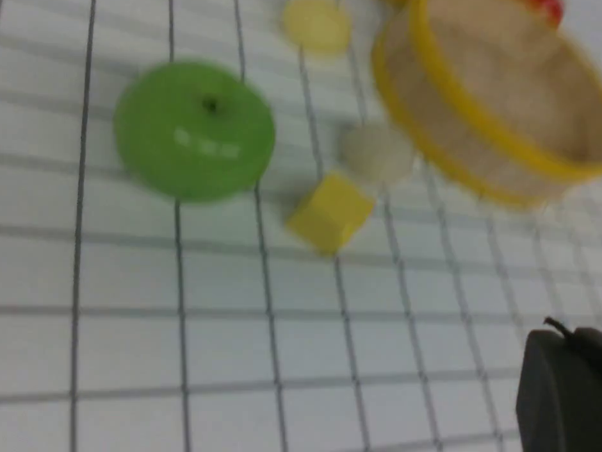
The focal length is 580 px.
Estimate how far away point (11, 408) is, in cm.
23.3
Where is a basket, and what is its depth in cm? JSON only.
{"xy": [470, 106], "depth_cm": 39.6}
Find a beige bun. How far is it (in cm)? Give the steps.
Location: (374, 153)
Opposite edges: (361, 123), (391, 184)
Size in the image = √((391 − 361)² + (184 − 123)²) = 68 px
True size ≈ 4.7 cm
Distance = focal length × true size / size in the image = 580 × 4.7 / 68 = 40.1 cm
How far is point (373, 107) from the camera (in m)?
0.433
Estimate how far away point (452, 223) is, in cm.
41.6
